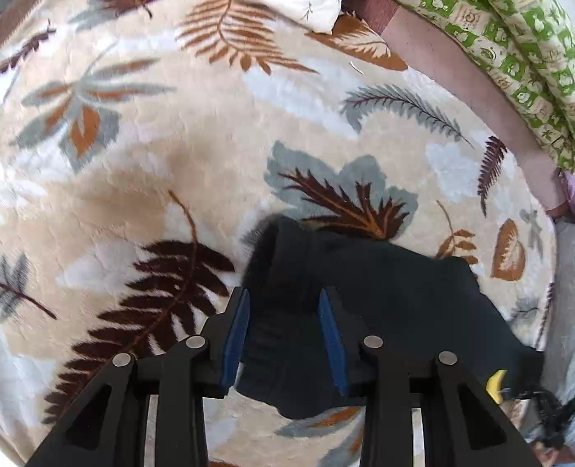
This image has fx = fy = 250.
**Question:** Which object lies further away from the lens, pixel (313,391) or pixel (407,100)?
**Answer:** pixel (407,100)

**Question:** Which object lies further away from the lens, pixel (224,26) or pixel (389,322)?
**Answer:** pixel (224,26)

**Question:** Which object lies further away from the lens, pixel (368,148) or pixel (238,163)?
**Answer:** pixel (368,148)

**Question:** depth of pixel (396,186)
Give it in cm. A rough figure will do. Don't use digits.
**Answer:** twenty-three centimetres

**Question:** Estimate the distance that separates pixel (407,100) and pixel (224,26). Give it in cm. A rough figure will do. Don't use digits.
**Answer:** twenty-four centimetres

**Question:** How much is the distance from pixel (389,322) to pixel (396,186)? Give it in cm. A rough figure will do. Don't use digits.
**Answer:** fourteen centimetres

